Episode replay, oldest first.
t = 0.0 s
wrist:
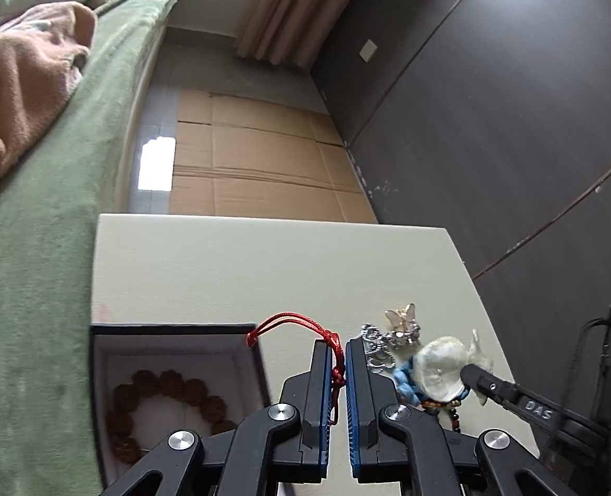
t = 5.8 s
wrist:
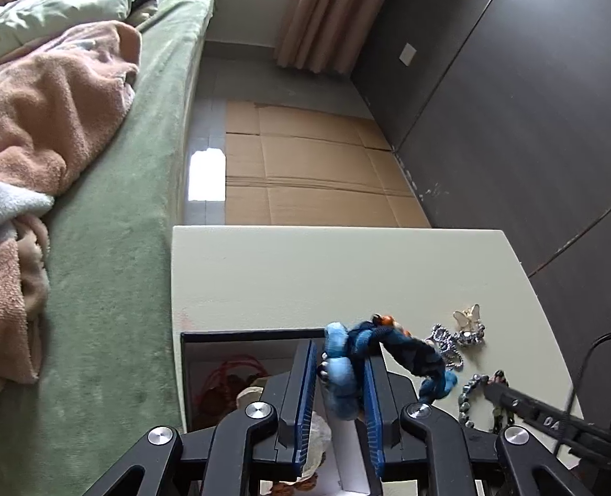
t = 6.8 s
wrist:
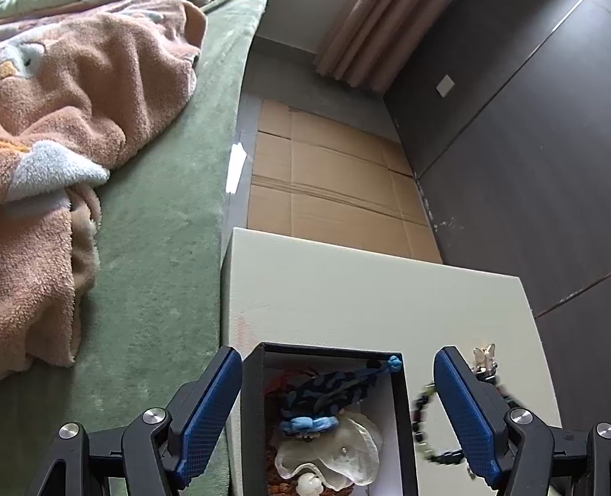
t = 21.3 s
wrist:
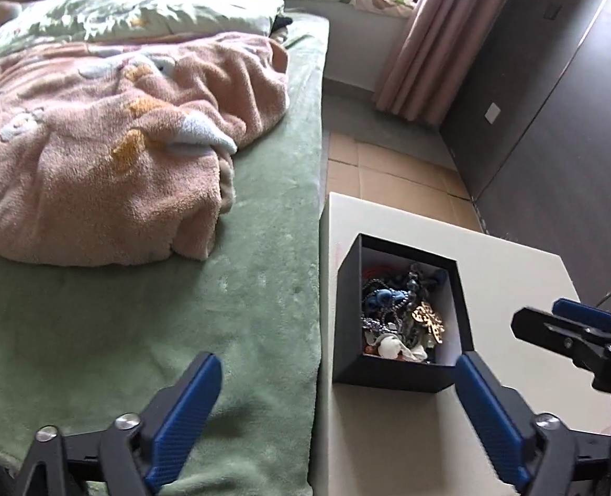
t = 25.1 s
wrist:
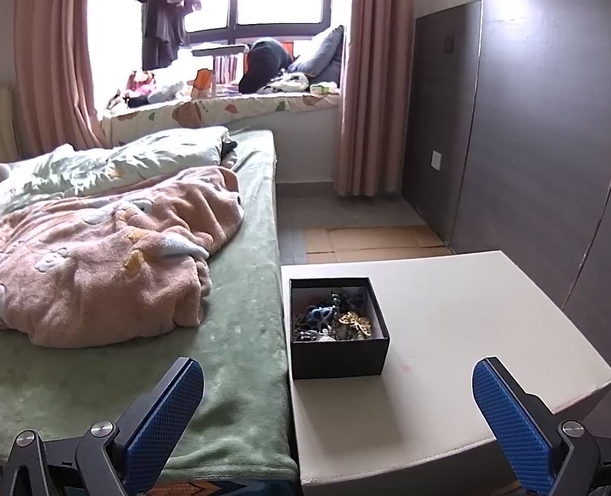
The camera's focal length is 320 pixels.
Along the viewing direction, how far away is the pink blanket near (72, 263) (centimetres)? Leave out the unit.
41.4

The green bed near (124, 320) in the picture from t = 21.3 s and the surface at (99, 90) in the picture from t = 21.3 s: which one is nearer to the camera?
green bed near (124, 320) in the picture from t = 21.3 s

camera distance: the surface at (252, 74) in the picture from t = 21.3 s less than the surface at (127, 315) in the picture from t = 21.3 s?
no

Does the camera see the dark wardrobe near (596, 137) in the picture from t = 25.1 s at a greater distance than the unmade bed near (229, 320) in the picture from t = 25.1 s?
yes

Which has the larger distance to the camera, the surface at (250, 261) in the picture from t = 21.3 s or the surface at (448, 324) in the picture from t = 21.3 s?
surface at (250, 261) in the picture from t = 21.3 s

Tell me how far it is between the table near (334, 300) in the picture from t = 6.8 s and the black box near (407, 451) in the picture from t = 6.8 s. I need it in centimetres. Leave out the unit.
15.1

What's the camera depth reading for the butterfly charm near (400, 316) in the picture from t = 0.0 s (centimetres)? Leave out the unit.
31.7

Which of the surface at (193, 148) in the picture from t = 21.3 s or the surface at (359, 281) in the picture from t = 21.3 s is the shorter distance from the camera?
surface at (359, 281) in the picture from t = 21.3 s

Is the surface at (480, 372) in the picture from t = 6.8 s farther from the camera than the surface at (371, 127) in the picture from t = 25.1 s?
no

